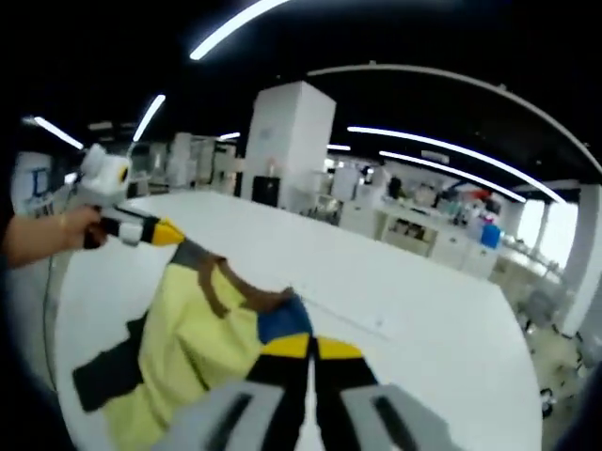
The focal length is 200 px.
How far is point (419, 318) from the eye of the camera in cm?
38.8

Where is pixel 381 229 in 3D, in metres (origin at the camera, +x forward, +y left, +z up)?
(2.759, -1.071, 0.199)

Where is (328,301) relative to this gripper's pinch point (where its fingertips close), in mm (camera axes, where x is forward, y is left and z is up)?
(301, -35, -74)

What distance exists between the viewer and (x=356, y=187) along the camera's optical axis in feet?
7.753

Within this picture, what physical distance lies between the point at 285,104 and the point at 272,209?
7.592 feet

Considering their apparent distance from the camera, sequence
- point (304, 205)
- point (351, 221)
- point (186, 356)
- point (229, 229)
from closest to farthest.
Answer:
point (186, 356) → point (229, 229) → point (351, 221) → point (304, 205)

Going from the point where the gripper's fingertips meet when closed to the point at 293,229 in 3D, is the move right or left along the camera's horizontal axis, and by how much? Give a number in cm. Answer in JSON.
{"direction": "left", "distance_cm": 8.0}

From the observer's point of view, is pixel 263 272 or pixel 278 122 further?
pixel 278 122

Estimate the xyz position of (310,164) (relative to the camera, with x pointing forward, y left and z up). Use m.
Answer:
(3.077, -0.044, 1.291)

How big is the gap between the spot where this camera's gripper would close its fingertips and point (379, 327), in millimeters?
289

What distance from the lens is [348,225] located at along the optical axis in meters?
2.404

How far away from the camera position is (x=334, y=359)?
0.280 ft

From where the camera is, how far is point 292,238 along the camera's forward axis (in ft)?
2.588

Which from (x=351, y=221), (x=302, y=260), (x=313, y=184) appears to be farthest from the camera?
(x=313, y=184)

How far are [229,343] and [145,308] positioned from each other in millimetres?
295

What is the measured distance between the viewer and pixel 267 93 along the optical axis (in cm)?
261.6

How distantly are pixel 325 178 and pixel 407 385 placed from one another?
267.8 cm

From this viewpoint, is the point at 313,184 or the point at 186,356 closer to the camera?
the point at 186,356

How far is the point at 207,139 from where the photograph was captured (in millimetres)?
4742

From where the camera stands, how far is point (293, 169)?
2797 millimetres

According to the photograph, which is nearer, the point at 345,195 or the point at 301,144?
the point at 345,195

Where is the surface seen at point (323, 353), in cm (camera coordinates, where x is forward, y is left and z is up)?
(9.2, -0.8, -5.8)

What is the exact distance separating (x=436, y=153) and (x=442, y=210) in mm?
1859

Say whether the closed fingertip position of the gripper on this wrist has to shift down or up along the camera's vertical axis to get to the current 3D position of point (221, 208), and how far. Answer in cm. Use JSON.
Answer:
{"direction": "up", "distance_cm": 26.9}

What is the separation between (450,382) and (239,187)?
3.802 m

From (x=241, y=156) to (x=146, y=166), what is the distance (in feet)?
10.627

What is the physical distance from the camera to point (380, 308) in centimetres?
42.1
